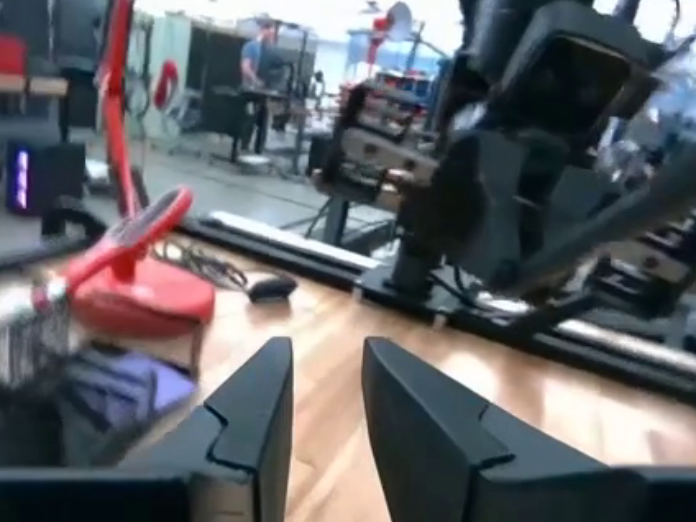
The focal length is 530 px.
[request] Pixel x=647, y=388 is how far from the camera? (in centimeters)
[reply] 61.0
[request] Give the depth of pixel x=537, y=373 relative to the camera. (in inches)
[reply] 23.4
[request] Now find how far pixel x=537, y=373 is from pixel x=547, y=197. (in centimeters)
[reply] 38.6
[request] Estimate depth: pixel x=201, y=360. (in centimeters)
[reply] 46.0
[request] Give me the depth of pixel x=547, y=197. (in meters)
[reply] 0.257
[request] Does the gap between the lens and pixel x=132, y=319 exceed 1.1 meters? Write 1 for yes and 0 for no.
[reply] 0
